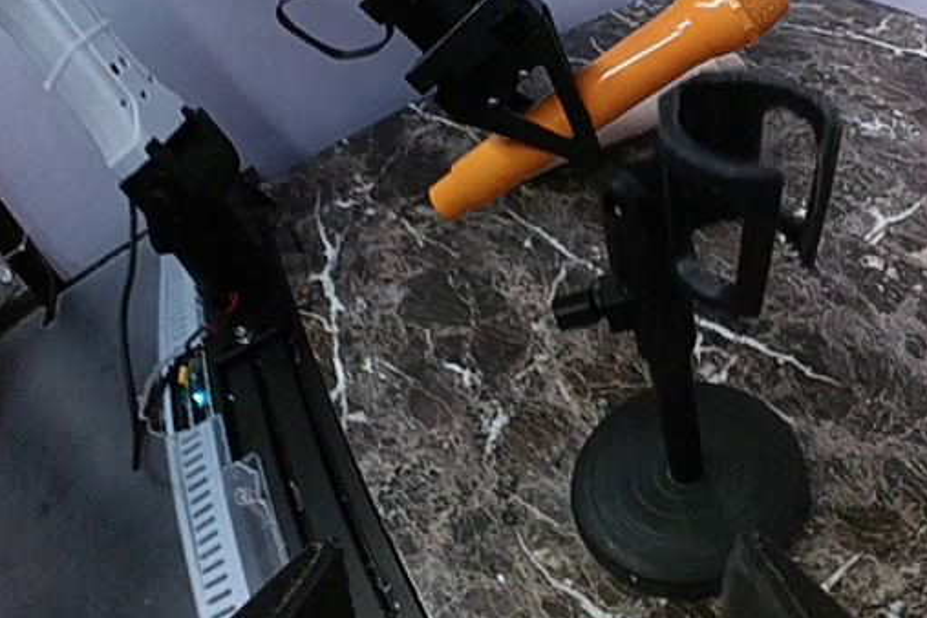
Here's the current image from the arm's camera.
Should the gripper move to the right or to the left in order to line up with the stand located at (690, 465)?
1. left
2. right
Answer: 2
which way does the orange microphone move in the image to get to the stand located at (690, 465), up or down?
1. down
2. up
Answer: 1
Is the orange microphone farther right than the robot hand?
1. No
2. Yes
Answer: 2
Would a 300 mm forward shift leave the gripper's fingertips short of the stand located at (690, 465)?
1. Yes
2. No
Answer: 2
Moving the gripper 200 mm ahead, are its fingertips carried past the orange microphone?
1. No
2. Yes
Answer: 1
